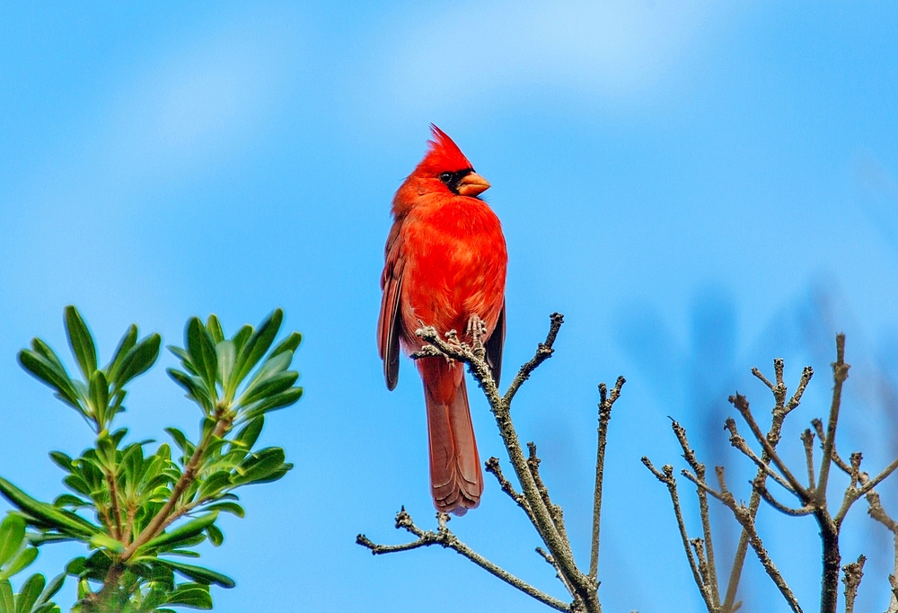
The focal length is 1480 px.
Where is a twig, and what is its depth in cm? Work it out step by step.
Position in the image: (514, 448)
Endpoints: (473, 326), (592, 612)
Apparent size = √((592 − 473)² + (612 − 326)²) = 310 px
Real size ≈ 16.9 cm
Depth = focal length × real size / apparent size = 1480 × 16.9 / 310 = 80.7 cm
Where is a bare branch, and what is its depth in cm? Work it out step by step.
Position in the image: (460, 548)
Endpoints: (361, 534), (569, 606)
Apparent size = √((569 − 361)² + (606 − 534)²) = 220 px
Real size ≈ 11.7 cm
Depth = focal length × real size / apparent size = 1480 × 11.7 / 220 = 78.7 cm
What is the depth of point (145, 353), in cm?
61.0
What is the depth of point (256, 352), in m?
0.623
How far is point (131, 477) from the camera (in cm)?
61.4
